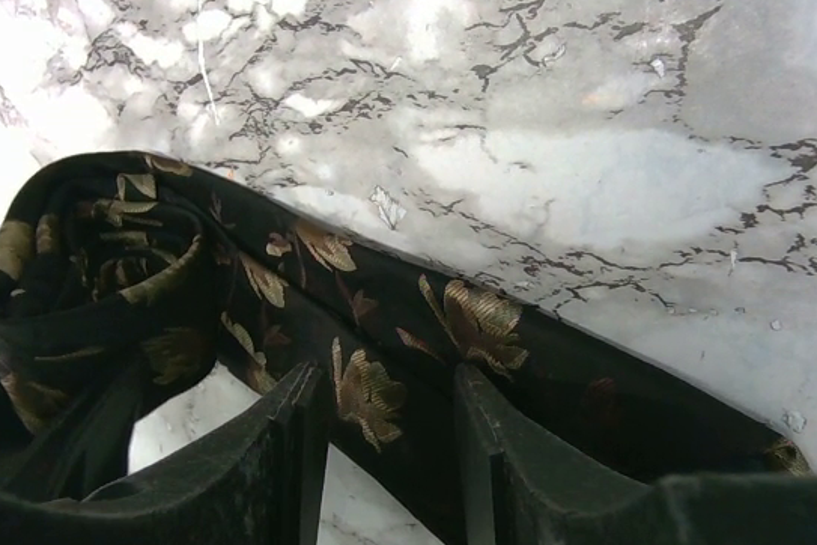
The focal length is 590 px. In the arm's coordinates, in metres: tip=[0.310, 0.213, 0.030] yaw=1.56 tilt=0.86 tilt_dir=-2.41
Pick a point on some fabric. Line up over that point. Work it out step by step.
Fabric: at (131, 252)
Spot straight below the gripper: (412, 366)
Offset right in the image ~ -0.102 m
Offset up in the image ~ 0.024 m
Image right, in the arm's axes = (cos(yaw), sin(yaw)) = (cos(1.56), sin(1.56)) = (0.011, 1.000)
Image up, in the arm's axes = (-sin(yaw), cos(yaw)) = (-1.000, 0.011)
Move = offset right * image right + offset up * image up = -0.102 * (0.011, 1.000) + 0.024 * (-1.000, 0.011) = (-0.025, -0.102) m
Goal = tip + move = (0.310, 0.213) + (-0.025, -0.102) = (0.285, 0.111) m
Length of the move = sqrt((-0.025)**2 + (-0.102)**2) = 0.105 m
Lined up before moving (within 0.02 m)? 0.105 >= 0.02, so no
